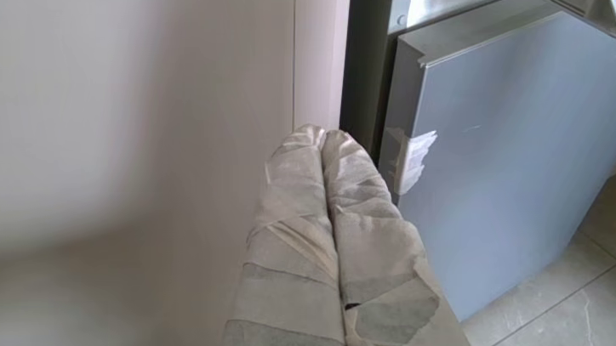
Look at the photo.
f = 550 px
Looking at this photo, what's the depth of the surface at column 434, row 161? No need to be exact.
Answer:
I'd say 0.68 metres.
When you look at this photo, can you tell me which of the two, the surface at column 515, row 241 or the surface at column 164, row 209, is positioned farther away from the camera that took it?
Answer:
The surface at column 515, row 241 is farther.
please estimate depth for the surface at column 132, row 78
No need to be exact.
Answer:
0.44 metres.
